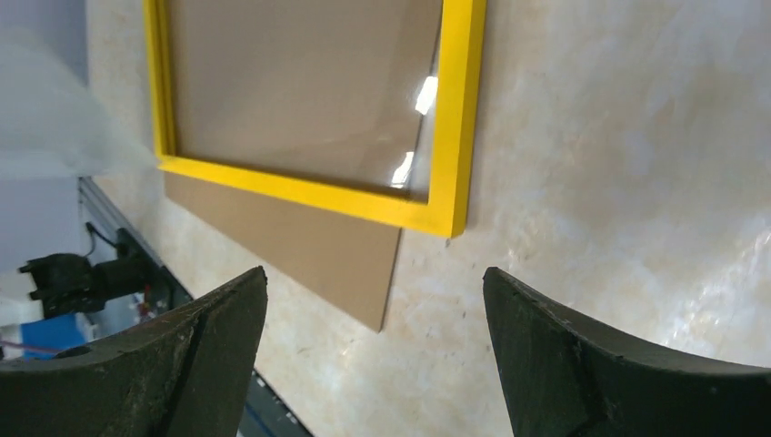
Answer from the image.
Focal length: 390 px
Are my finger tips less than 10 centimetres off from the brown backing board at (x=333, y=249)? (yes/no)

no

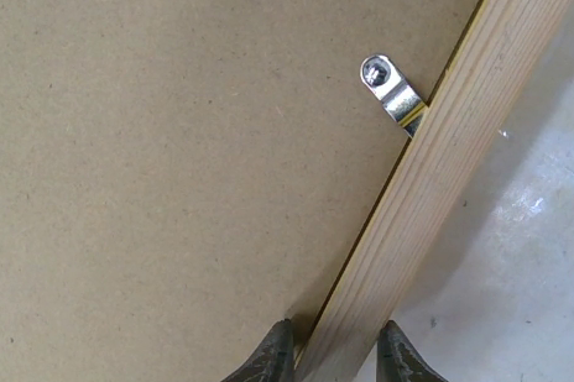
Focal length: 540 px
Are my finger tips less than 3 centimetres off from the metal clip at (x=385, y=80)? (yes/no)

no

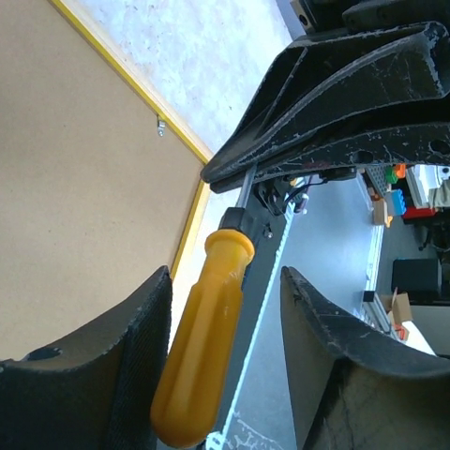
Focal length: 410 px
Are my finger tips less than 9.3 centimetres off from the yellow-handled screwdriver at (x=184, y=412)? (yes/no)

yes

